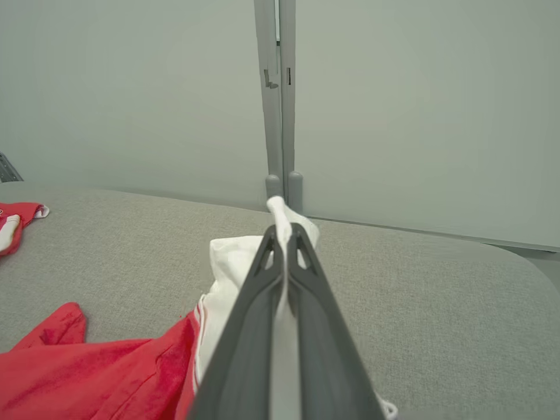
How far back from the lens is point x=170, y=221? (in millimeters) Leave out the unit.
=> 453
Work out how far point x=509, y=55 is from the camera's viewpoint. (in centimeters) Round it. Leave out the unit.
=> 49
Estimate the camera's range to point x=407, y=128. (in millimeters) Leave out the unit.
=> 612
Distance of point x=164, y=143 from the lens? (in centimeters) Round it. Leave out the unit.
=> 75
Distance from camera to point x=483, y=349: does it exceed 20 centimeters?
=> Yes
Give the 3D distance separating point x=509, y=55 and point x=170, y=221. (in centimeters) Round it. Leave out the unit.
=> 64
